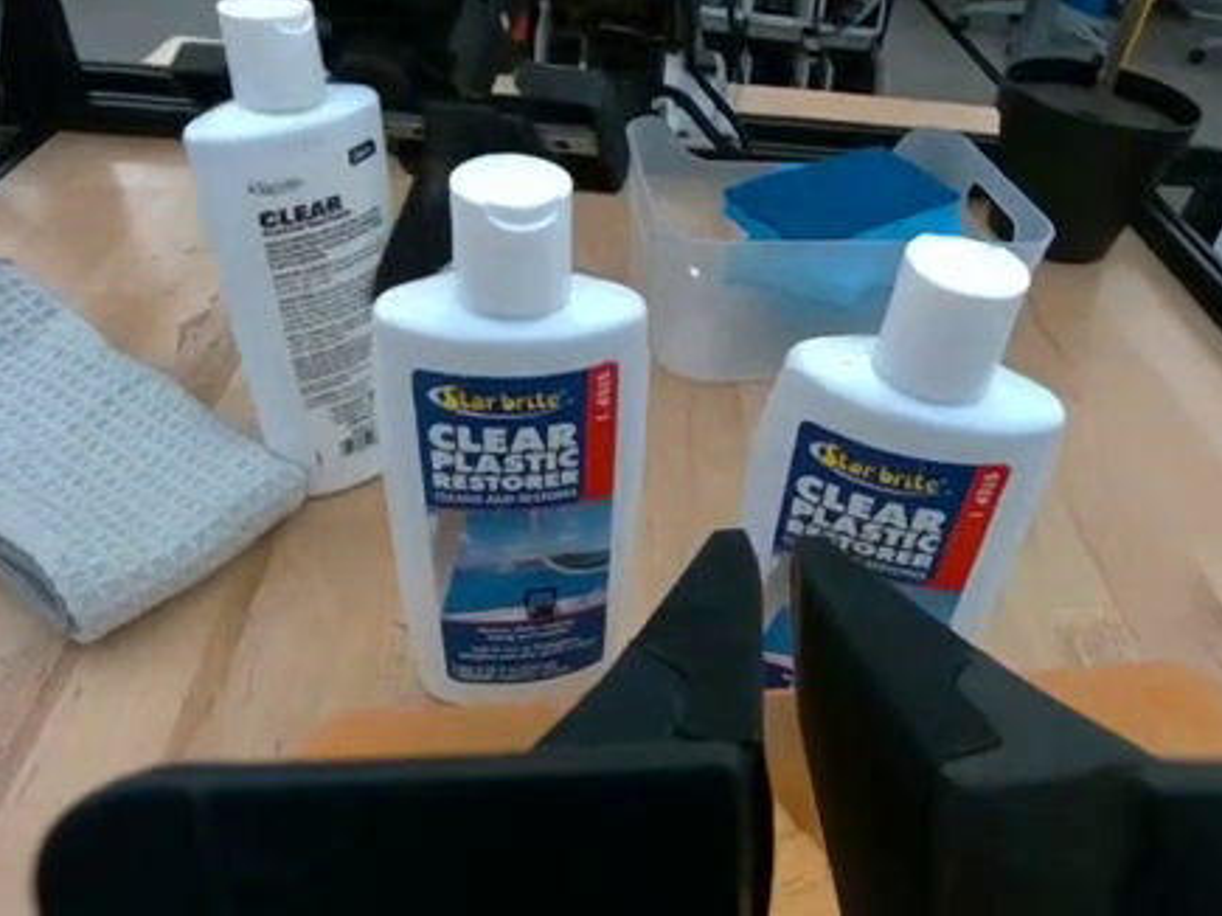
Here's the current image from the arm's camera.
(1) If the grey waffle-checked cloth at (21, 434) gets towed away from the middle of the image, which side goes last, right or left?
Solution: right
(2) Sweeping your eyes across from the left edge, would the grey waffle-checked cloth at (21, 434) be seen after or before the midpoint?
Solution: before
